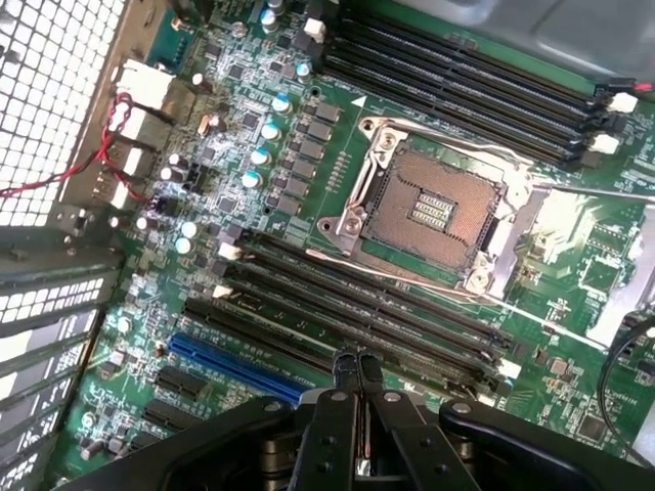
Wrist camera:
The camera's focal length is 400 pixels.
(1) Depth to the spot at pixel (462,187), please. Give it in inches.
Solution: 8.0 in.
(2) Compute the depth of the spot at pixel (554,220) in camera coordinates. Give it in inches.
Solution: 8.0 in.
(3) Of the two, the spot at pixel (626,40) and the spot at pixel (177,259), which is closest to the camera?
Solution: The spot at pixel (626,40).
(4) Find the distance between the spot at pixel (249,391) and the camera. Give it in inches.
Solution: 8.6 in.
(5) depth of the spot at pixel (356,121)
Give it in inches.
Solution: 8.1 in.
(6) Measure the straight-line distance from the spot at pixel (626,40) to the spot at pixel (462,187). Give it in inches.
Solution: 3.5 in.
